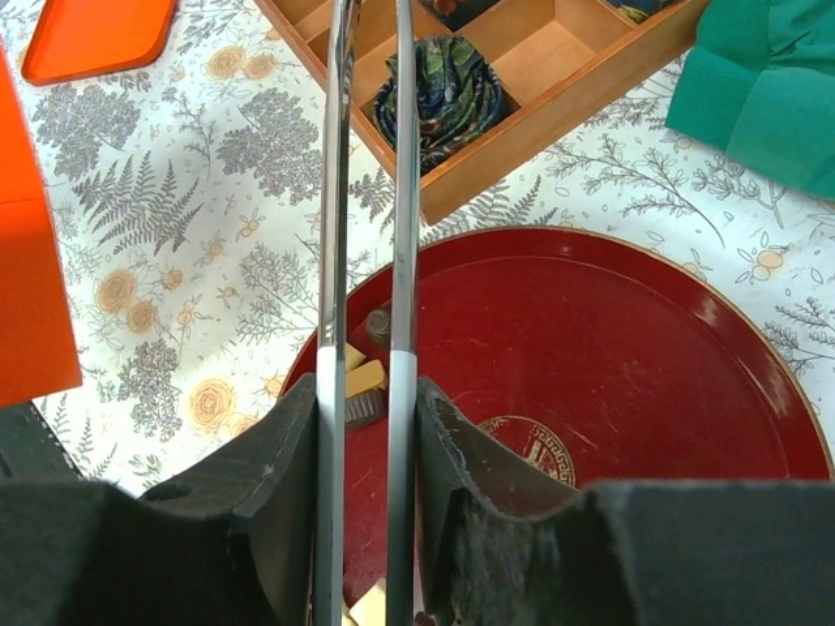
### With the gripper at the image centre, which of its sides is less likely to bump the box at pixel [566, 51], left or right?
left

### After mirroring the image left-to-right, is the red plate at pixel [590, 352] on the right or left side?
left

